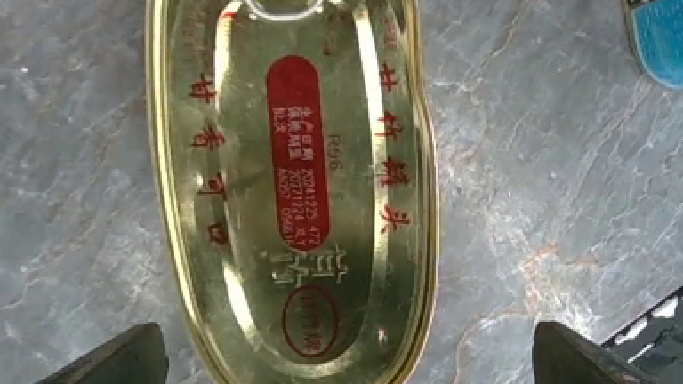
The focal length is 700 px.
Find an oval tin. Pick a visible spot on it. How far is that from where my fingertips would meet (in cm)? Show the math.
Where the fingertips would meet: pixel (345, 339), depth ≈ 14.9 cm
Oval tin: pixel (296, 152), depth ≈ 18.1 cm
Ahead = object depth - fingertip depth = 18.1 - 14.9 = 3.2 cm
Right of the fingertips ≈ -1.3 cm
Down from the fingertips ≈ -4.5 cm
Straight-line distance = √(ahead² + right² + down²) = √(3.2² + (-1.3)² + (-4.5)²) = 5.7 cm
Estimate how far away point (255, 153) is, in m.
0.18
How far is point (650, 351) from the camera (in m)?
0.24
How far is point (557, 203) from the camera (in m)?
0.23
